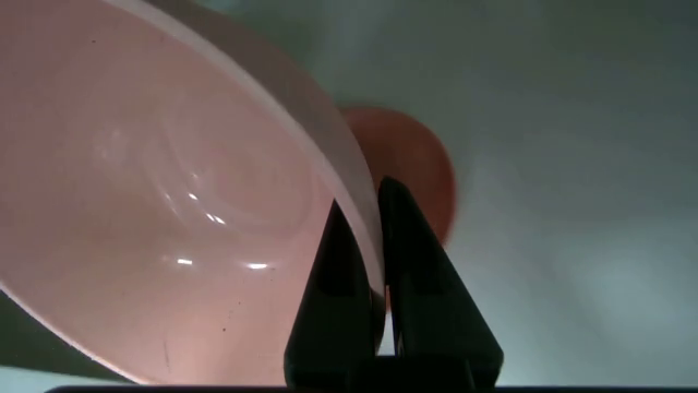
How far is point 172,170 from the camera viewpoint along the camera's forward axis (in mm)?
146

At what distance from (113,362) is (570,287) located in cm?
19.4

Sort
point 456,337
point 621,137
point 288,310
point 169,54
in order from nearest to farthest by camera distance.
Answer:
point 456,337 → point 169,54 → point 288,310 → point 621,137

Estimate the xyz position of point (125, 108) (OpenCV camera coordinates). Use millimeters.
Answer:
(-81, -33, 130)

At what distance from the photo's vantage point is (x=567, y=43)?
0.760 feet

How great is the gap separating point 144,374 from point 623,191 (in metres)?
0.228

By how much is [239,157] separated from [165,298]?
0.232 feet

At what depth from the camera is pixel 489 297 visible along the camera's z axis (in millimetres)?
172

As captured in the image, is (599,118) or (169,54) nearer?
(169,54)

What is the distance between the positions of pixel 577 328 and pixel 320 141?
5.89 inches

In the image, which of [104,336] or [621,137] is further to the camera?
[621,137]

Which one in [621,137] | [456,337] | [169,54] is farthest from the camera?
[621,137]

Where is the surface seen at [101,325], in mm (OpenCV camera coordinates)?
(-97, 50, 140)

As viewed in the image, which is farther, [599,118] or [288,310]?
[599,118]

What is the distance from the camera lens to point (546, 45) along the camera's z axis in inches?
9.32

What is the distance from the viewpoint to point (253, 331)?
0.483 feet

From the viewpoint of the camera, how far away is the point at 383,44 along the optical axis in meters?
0.251

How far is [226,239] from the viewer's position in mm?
158

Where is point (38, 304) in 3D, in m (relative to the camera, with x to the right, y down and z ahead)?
(-0.112, 0.038, 0.129)

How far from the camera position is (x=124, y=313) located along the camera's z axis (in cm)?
14.5

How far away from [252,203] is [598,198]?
0.166m

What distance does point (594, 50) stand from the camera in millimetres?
220

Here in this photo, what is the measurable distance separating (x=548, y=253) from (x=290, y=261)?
122mm
